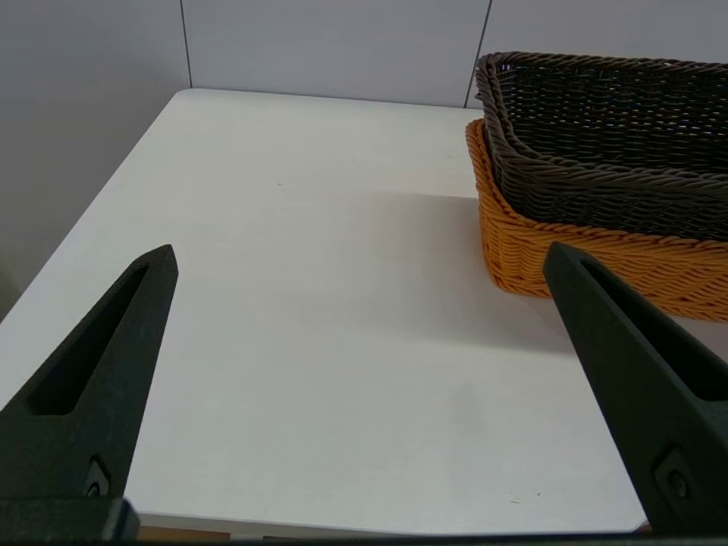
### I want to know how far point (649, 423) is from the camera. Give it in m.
Looks like 0.085 m.

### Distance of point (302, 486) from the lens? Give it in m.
Roughly 0.273 m from the viewpoint.

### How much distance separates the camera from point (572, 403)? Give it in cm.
Point (572, 403) sits about 34.2 cm away.

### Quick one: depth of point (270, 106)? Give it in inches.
It's roughly 25.9 in from the lens.

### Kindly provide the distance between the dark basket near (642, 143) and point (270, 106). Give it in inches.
Best guess: 17.4 in.

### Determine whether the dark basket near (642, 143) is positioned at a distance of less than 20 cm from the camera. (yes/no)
no

